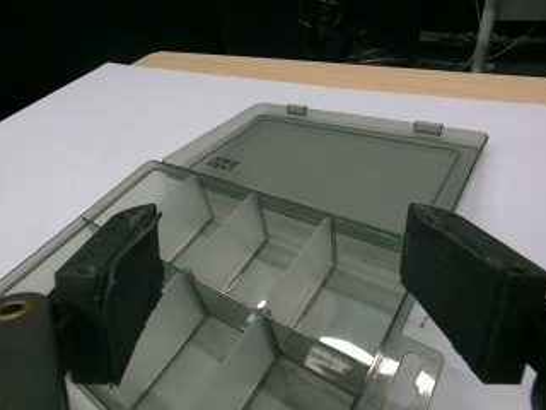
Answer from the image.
the spot at pixel column 248, row 115 or the spot at pixel column 209, row 270 nearer to camera
(1) the spot at pixel column 248, row 115
(2) the spot at pixel column 209, row 270
Answer:
2
Let me know the depth of the spot at pixel column 69, row 245.
(1) 142 mm
(2) 227 mm
Answer:
2
the depth at the spot at pixel column 36, row 55?
(1) 1566 mm
(2) 953 mm
(3) 2574 mm
(4) 580 mm
Answer:
2
how much behind the spot at pixel column 514, row 240 is the spot at pixel column 459, row 58
(1) 1447 mm
(2) 188 mm
(3) 733 mm
(4) 371 mm
Answer:
1
Depth to the spot at pixel column 239, row 296, please.
(1) 130 mm
(2) 78 mm
(3) 217 mm
(4) 361 mm
Answer:
3
How far is the spot at pixel column 69, row 245 from the spot at pixel column 36, row 55?
(1) 471 mm
(2) 983 mm
Answer:
2
Let me check the distance from the spot at pixel column 514, row 240 to the spot at pixel column 239, row 296.
(1) 158 mm
(2) 270 mm
Answer:
1
